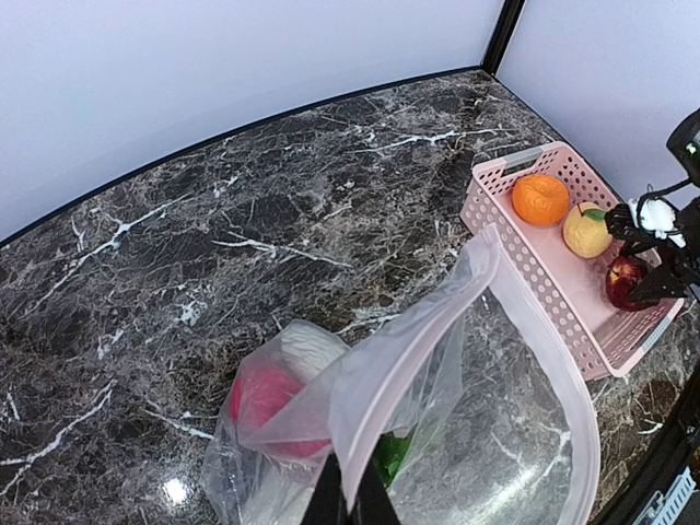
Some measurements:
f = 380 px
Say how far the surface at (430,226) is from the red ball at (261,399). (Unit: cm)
30.0 cm
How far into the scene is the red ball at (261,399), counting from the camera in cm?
30.0 cm
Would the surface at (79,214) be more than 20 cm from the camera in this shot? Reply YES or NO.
YES
